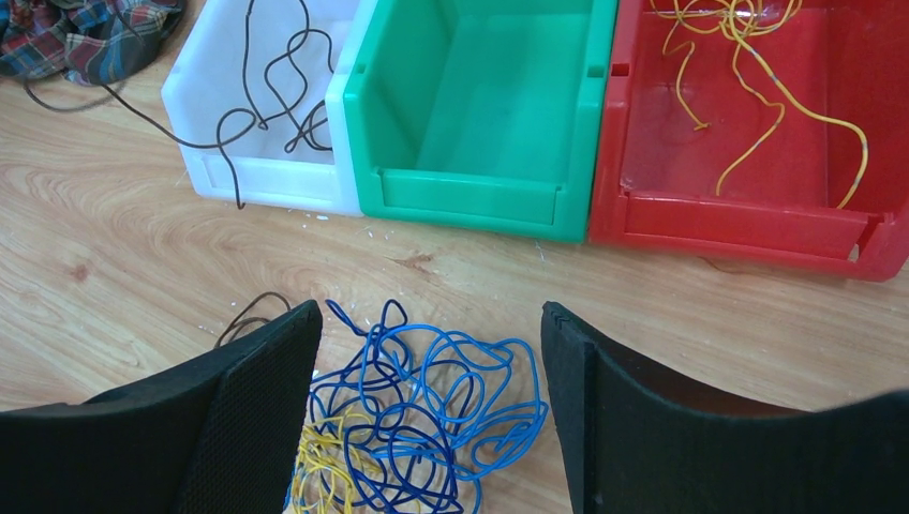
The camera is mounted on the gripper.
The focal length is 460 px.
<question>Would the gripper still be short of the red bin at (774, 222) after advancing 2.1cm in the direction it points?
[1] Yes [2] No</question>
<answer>1</answer>
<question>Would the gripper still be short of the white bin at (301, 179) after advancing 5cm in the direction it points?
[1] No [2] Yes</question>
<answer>2</answer>
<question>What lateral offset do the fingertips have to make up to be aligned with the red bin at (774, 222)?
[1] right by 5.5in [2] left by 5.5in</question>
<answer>1</answer>
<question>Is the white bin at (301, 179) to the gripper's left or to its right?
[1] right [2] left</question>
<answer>2</answer>
